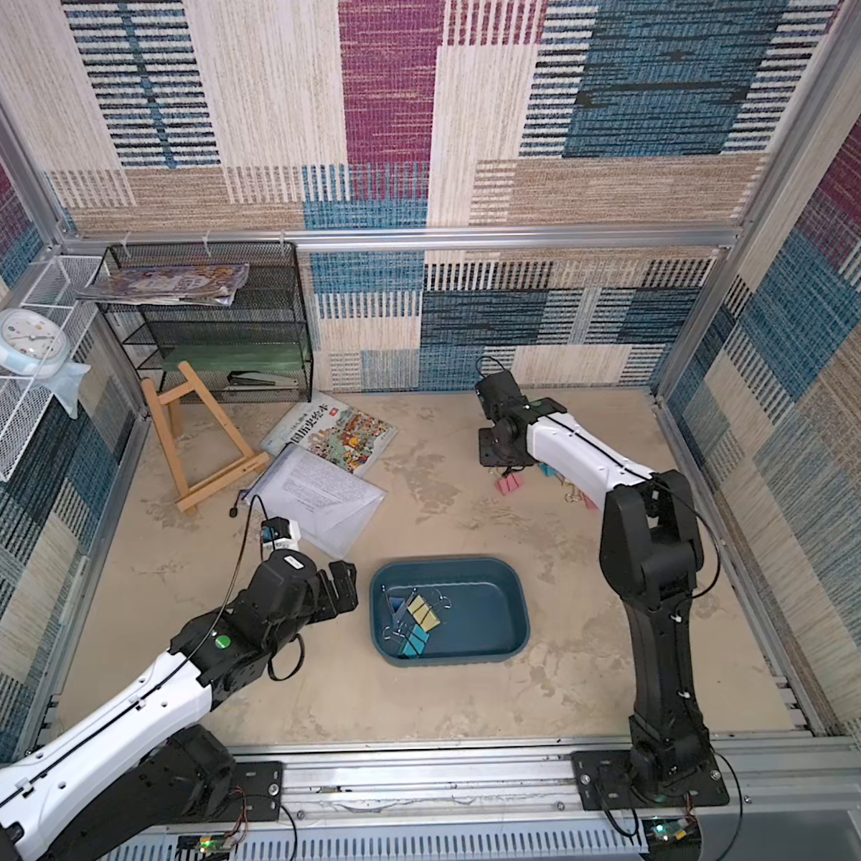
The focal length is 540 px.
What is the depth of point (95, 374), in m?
1.083
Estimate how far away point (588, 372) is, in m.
1.230
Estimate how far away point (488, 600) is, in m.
0.919
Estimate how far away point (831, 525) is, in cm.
80.9
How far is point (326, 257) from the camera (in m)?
1.008
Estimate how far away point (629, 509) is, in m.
0.573
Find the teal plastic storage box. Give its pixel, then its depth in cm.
(493, 628), 89.3 cm
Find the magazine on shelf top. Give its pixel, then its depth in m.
(204, 285), 0.883 m
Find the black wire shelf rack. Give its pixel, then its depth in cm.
(252, 349), 111.2 cm
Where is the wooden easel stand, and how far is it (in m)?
(252, 462), 1.050 m
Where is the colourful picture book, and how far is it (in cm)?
(352, 438), 113.9 cm
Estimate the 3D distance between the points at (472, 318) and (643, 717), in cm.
76.0
